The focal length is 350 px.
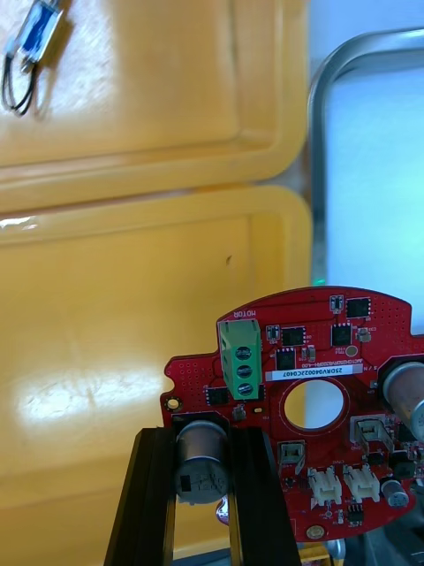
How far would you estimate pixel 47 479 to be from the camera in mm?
324

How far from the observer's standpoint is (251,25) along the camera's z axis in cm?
21.6

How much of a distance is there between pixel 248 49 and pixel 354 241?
0.161 meters

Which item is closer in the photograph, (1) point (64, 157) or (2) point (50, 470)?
(1) point (64, 157)

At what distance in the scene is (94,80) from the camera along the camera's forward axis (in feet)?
0.706

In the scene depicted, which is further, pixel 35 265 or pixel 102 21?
pixel 35 265

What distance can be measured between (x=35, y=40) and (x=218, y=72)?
0.357 ft

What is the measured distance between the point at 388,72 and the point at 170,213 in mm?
186

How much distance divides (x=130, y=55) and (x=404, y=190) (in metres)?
0.221

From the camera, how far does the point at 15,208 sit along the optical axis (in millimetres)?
175

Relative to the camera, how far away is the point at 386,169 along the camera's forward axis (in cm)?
26.1

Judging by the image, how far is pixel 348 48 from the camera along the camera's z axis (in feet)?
0.666

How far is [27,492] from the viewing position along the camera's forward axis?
32.6 centimetres

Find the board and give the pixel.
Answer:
(310,398)

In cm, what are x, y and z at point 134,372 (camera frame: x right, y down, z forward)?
(-5.9, 8.4, 29.6)

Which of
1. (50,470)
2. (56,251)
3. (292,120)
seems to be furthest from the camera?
(50,470)

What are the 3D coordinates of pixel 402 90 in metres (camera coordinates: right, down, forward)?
(0.140, -0.130, 0.242)

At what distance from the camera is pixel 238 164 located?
7.18 inches
